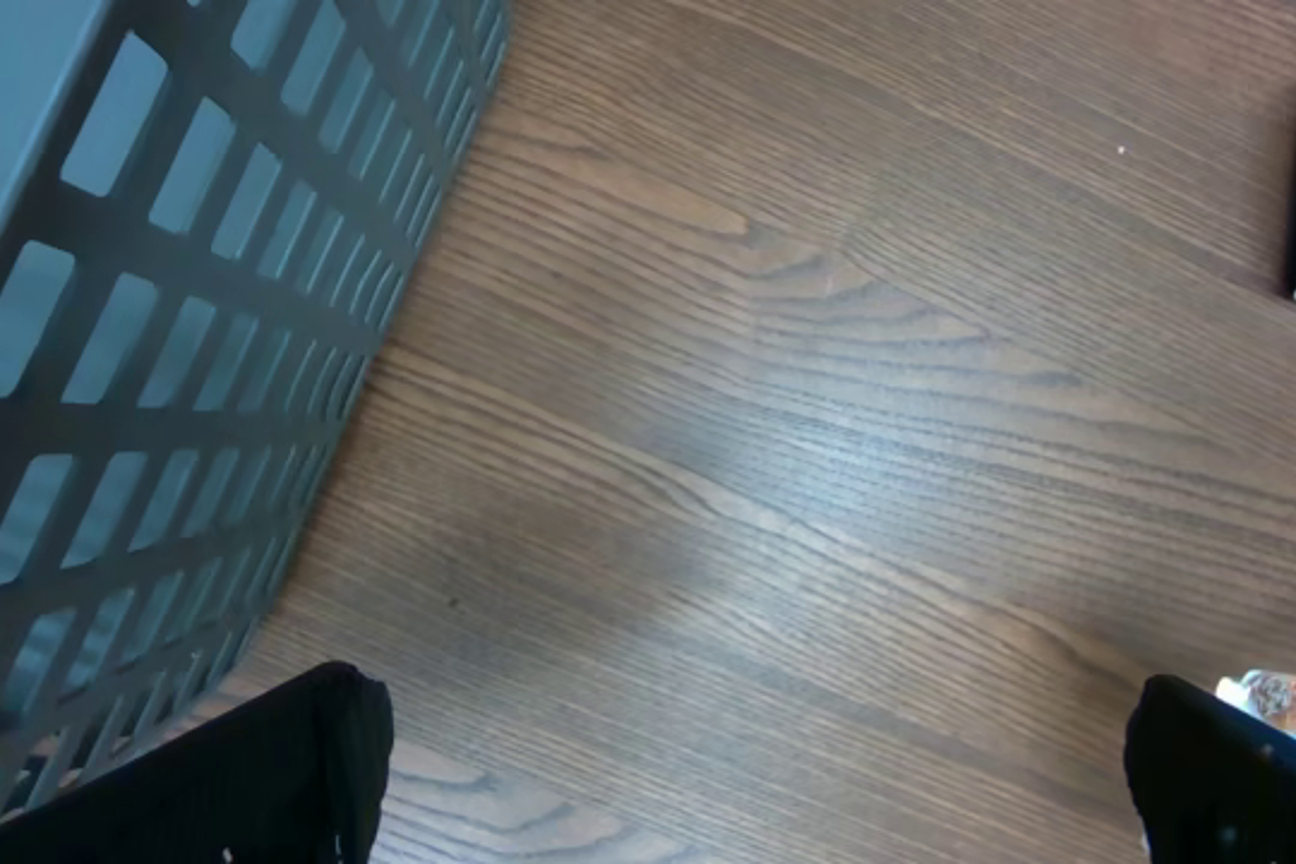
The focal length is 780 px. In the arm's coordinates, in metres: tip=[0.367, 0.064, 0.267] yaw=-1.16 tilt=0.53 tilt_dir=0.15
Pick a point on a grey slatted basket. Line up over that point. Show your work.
Grey slatted basket: pixel (224, 135)
Going straight down, the gripper lands at: (662, 535)
Offset right in the image: about -0.100 m
Offset up in the image: about 0.098 m
Image right, in the arm's axes = (cos(yaw), sin(yaw)) = (cos(-1.16), sin(-1.16)) = (0.399, -0.917)
Image up, in the arm's axes = (-sin(yaw), cos(yaw)) = (0.917, 0.399)
Move = offset right * image right + offset up * image up = -0.100 * (0.399, -0.917) + 0.098 * (0.917, 0.399) = (0.050, 0.131) m
Target = tip + move = (0.367, 0.064) + (0.050, 0.131) = (0.417, 0.195) m
Length of the move = sqrt(0.050^2 + 0.131^2) = 0.140 m
Lined up already (within 0.02 m)? 0.140 >= 0.02, so no
